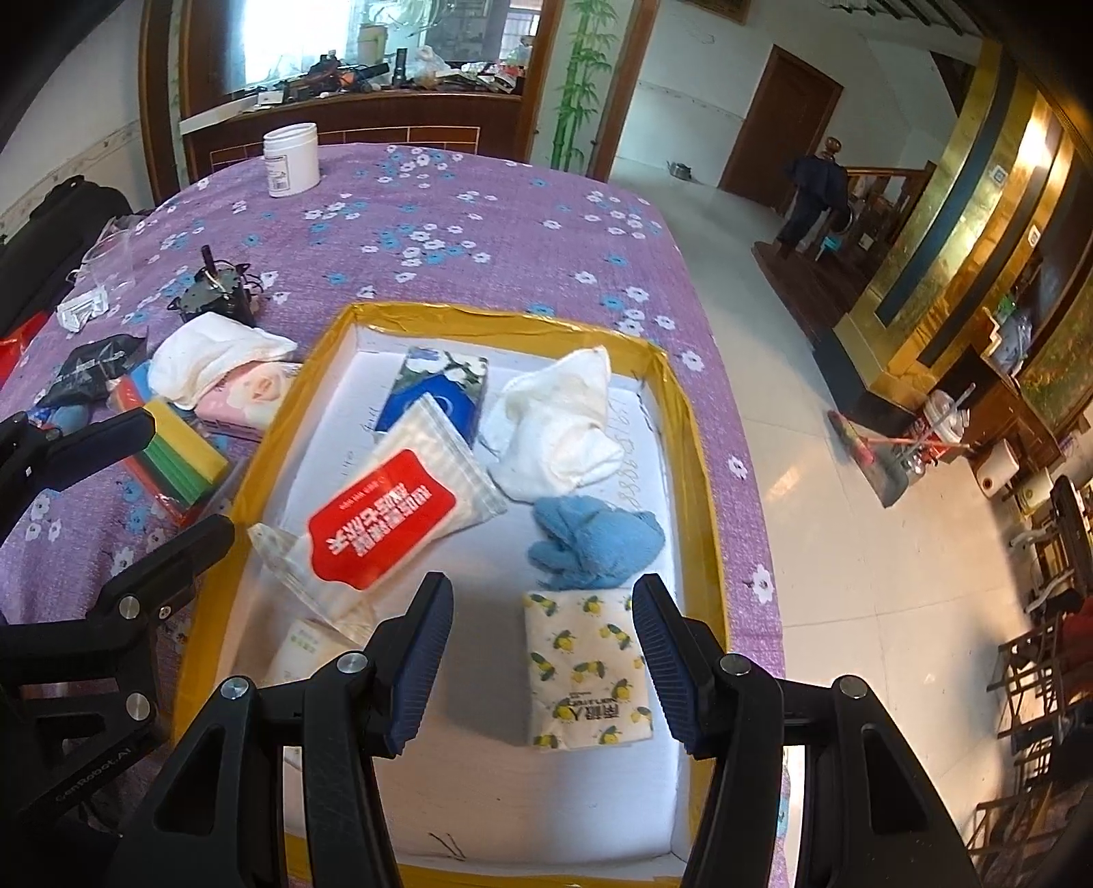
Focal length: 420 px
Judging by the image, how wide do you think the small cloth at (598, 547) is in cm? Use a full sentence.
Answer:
The breadth of the small cloth at (598, 547) is about 4.4cm.
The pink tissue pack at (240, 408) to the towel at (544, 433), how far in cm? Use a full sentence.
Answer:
The vector from the pink tissue pack at (240, 408) to the towel at (544, 433) has a length of 18.9cm.
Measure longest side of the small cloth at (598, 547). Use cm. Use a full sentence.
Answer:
The true length of the small cloth at (598, 547), not its pixel size, is 6.4cm.
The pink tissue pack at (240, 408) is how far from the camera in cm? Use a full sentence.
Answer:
The estimated depth of the pink tissue pack at (240, 408) from the camera is 21.0cm.
